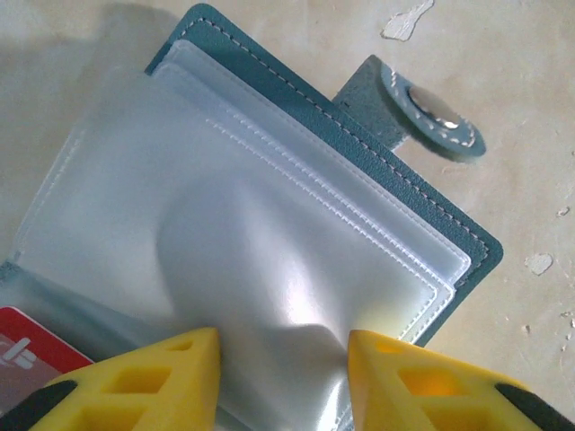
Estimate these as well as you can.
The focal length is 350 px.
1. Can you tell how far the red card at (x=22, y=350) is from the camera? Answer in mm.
87 mm
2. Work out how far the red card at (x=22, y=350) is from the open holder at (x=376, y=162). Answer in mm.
101 mm
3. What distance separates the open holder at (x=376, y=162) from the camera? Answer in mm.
92 mm
